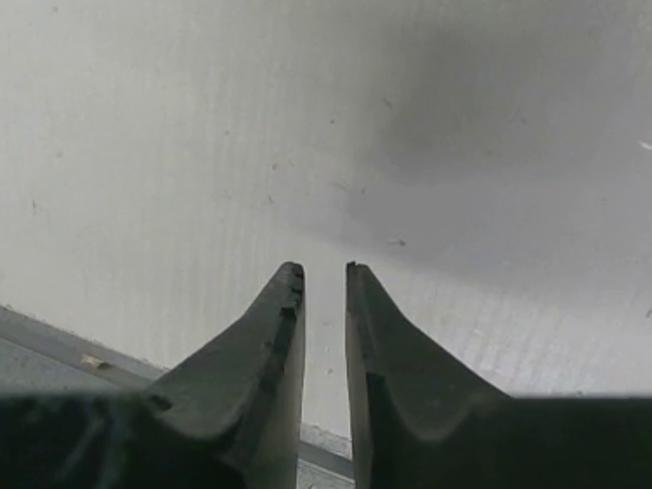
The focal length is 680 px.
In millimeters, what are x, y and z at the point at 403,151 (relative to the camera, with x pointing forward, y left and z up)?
(162, -19, 22)

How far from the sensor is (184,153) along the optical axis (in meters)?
0.182

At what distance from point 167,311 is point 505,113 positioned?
117 millimetres

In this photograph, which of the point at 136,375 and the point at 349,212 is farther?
the point at 136,375

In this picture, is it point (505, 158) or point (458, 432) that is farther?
point (505, 158)

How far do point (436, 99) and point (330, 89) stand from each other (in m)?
0.026

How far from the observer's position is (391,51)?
152 mm

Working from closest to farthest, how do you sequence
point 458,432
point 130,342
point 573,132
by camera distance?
point 458,432 → point 573,132 → point 130,342

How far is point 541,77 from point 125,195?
0.119 metres

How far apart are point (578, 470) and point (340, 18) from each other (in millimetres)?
136

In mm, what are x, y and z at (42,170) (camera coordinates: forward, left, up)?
(202, 85, 22)

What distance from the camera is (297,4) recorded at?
15.5 cm

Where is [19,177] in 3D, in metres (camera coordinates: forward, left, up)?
(0.206, 0.094, 0.021)

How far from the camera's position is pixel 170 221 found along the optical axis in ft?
0.636

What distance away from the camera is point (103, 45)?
177mm

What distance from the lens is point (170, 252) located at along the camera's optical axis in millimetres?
198

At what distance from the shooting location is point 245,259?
19.1 cm

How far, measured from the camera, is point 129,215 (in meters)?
0.198

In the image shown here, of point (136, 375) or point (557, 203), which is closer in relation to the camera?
point (557, 203)

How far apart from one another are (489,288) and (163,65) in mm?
101

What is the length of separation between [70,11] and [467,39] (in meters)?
0.105

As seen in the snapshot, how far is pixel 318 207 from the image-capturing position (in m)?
0.176

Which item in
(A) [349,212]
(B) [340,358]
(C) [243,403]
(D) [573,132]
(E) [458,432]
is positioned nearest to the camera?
(E) [458,432]
